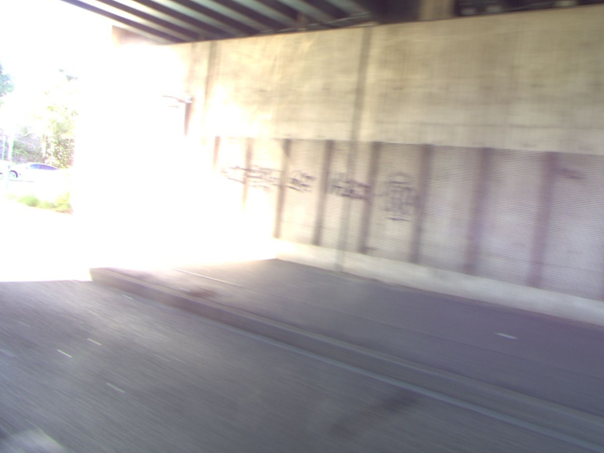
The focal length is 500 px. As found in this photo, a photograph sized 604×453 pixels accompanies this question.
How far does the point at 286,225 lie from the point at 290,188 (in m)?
0.73

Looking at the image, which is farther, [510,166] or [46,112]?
[46,112]

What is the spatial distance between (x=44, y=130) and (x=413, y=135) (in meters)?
47.2

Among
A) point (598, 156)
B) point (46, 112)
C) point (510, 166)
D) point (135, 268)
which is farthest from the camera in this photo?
point (46, 112)

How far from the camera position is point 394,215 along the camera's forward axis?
8785mm

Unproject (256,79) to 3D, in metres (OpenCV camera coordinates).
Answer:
(-0.97, -3.09, 11.03)

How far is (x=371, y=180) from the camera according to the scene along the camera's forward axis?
29.7 ft

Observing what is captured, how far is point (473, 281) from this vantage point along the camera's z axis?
7.81 metres

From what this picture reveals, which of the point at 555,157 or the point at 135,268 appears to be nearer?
the point at 555,157

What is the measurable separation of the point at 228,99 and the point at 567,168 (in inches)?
295

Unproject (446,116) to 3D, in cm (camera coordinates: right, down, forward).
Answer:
(245, -181, 820)

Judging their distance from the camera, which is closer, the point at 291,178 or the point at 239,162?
the point at 291,178

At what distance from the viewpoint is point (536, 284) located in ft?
23.4

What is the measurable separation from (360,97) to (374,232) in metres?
2.48

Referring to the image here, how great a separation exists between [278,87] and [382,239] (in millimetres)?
3975

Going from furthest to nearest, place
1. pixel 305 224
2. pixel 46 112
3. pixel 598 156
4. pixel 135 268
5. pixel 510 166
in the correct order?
pixel 46 112 > pixel 305 224 > pixel 135 268 > pixel 510 166 > pixel 598 156

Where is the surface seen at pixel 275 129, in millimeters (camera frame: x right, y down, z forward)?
(-528, -1965, 10632)

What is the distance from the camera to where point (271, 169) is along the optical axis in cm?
1064

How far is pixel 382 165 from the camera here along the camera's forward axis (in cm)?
896

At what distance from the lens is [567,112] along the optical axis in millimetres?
6973

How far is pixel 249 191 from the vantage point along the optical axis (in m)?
11.1

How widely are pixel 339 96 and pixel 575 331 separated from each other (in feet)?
19.2

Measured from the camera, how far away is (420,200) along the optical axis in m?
8.40
